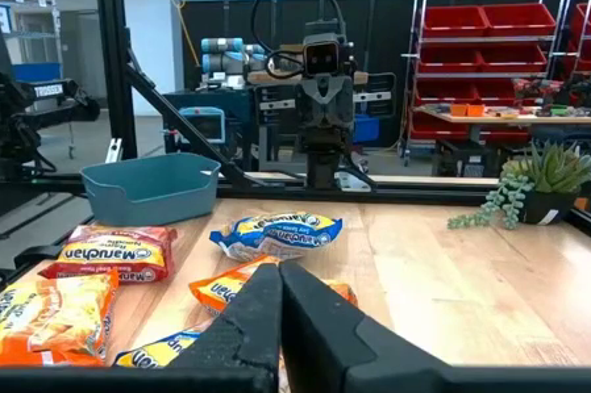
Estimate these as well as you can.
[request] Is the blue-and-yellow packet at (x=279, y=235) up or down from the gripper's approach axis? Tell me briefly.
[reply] You'd move down.
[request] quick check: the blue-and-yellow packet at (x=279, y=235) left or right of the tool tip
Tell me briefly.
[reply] Easy: right.
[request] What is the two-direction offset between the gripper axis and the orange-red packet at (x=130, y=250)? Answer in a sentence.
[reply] It's 12.8 cm to the left and 16.1 cm down in the gripper's frame.
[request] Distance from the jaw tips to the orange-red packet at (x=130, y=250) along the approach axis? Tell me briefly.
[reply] The orange-red packet at (x=130, y=250): 34.0 cm.
